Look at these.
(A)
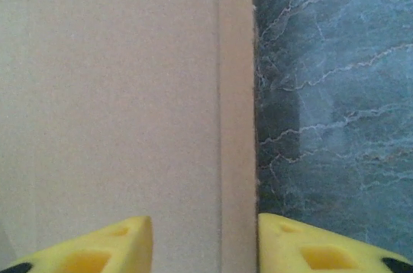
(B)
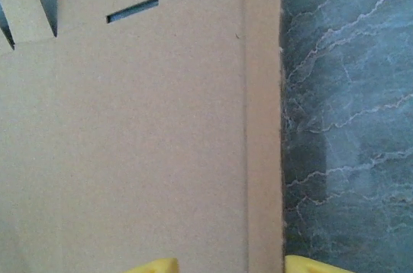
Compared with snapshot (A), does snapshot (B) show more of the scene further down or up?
up
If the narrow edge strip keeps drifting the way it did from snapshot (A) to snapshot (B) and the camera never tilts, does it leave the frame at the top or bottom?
bottom
